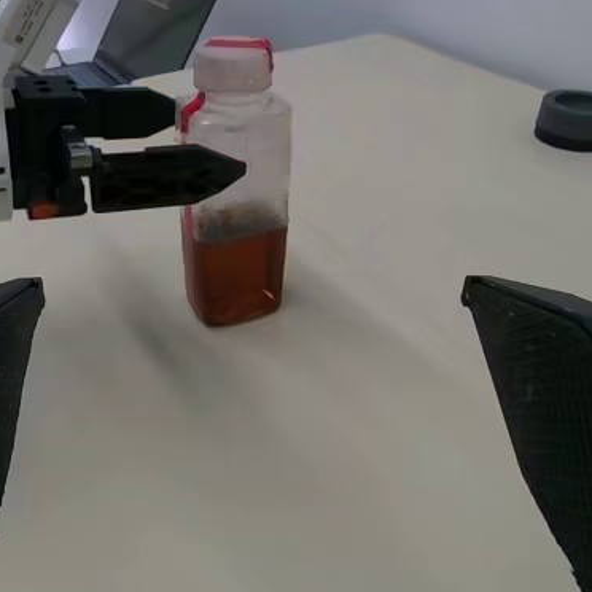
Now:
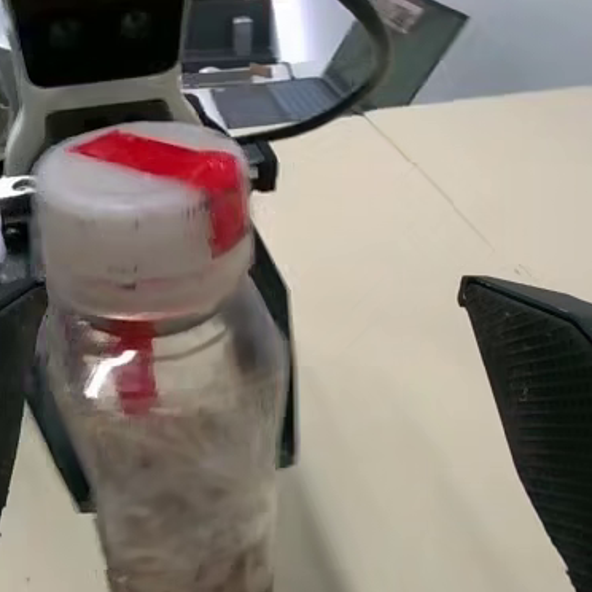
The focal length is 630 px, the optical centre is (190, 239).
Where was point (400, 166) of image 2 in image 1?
hidden
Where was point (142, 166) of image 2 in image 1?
moved
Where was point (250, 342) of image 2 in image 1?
moved
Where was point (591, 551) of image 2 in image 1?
on the gripper
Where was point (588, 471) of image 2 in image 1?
on the gripper
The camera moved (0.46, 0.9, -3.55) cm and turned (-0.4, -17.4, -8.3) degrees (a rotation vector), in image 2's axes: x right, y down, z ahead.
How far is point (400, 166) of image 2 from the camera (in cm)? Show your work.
In image 1: hidden, so can't triangulate
Depth ≈ 54.1 cm
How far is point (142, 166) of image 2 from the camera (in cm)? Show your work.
In image 1: it moved, so can't triangulate
Depth ≈ 10.0 cm
